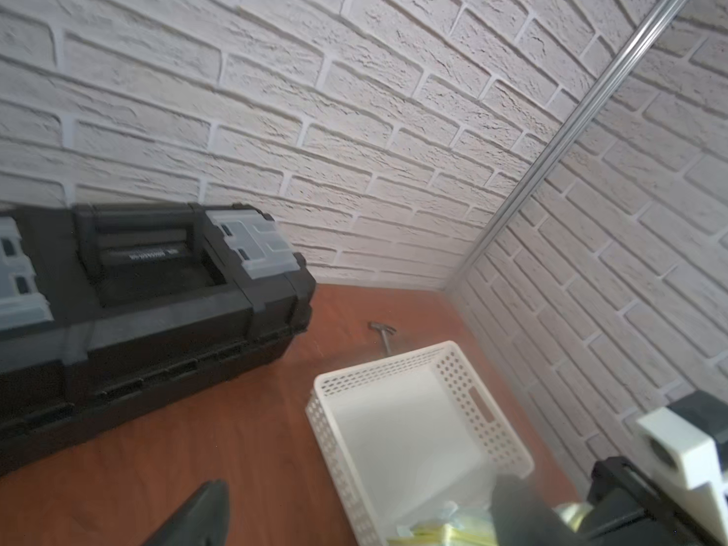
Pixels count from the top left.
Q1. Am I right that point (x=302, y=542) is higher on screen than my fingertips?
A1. No.

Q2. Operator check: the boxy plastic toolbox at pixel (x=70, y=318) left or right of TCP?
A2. Left, that's it.

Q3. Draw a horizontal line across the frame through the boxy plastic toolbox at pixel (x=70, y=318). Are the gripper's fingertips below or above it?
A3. In the frame, the gripper's fingertips are below the boxy plastic toolbox at pixel (x=70, y=318).

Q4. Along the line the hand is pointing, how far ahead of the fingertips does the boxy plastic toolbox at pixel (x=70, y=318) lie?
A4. It's 20.0 centimetres.

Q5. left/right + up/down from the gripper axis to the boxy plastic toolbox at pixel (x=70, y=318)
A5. It's 26.5 centimetres to the left and 5.9 centimetres down.

